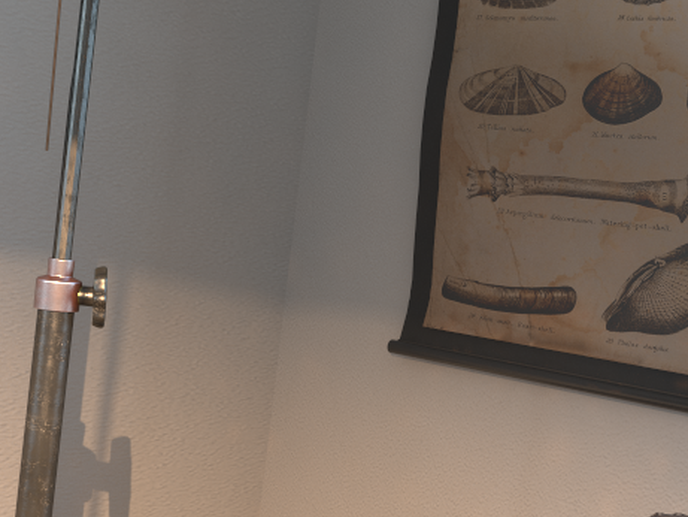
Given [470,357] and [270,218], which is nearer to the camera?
[470,357]

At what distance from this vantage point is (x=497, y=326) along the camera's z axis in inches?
84.5

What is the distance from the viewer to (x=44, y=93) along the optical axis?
2.10m

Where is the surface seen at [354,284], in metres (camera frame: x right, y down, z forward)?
(0.02, 0.05, 2.41)

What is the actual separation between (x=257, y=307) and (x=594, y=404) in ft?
2.33

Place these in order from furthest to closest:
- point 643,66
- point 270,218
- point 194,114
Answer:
1. point 270,218
2. point 194,114
3. point 643,66

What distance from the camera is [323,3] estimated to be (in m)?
2.50

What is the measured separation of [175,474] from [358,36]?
85 centimetres

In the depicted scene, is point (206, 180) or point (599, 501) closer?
point (599, 501)

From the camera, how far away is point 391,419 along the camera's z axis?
233 cm

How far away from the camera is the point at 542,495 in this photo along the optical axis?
2.10m

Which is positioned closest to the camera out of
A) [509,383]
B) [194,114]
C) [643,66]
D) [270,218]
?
[643,66]

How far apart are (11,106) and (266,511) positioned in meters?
0.92

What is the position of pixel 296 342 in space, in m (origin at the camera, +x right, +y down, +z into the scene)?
(-0.09, 0.16, 2.50)

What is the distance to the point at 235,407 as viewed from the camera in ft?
8.07

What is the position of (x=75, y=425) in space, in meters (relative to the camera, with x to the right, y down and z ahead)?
(-0.44, 0.27, 2.20)

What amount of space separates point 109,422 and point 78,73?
45.5 inches

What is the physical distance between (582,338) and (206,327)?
709 millimetres

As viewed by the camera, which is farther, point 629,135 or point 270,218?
point 270,218

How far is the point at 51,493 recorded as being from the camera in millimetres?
1207

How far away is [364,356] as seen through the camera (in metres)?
2.38

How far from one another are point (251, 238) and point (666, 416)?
33.7 inches

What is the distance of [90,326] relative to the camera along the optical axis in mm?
2203
